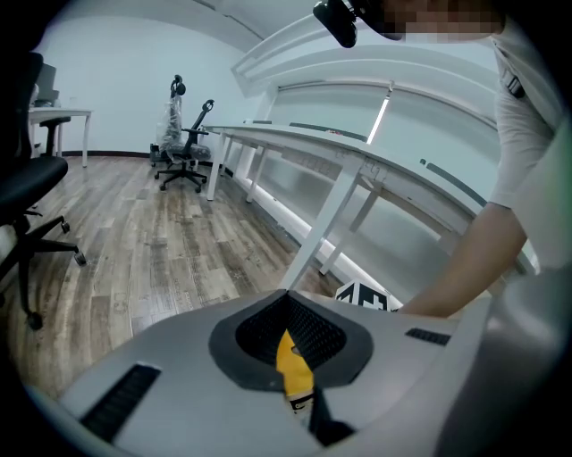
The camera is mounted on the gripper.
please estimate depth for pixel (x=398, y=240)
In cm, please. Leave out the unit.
88.2

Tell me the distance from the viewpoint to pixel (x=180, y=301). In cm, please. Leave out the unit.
44.3

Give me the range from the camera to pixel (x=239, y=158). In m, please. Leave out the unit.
2.104

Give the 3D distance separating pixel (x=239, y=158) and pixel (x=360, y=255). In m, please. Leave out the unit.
2.260

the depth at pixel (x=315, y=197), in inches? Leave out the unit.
54.9

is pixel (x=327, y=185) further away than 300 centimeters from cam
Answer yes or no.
No

